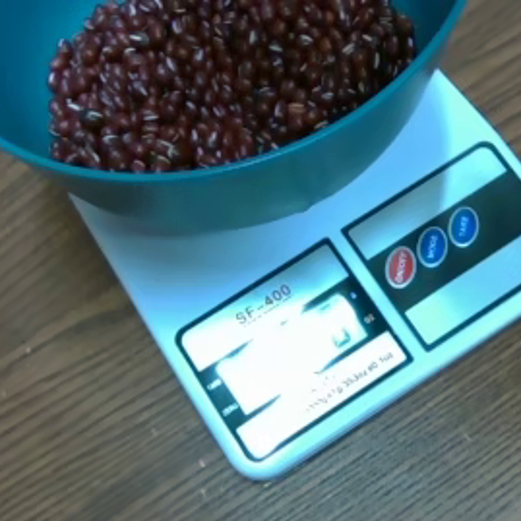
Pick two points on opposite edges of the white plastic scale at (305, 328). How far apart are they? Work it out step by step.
True size ≈ 15.2 cm
Opposite edges: (161, 348), (499, 136)
Size in the image = √((499 - 161)² + (348 - 136)²) = 399 px
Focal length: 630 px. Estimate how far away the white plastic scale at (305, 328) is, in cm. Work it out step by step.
Depth = focal length · true size / size in the image = 630 · 15.2 / 399 = 24.0 cm
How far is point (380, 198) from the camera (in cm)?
23.8
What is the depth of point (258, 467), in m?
0.218
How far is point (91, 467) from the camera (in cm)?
23.8
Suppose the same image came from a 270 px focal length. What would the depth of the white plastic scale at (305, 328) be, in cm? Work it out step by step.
Depth = focal length · true size / size in the image = 270 · 15.2 / 399 = 10.3 cm
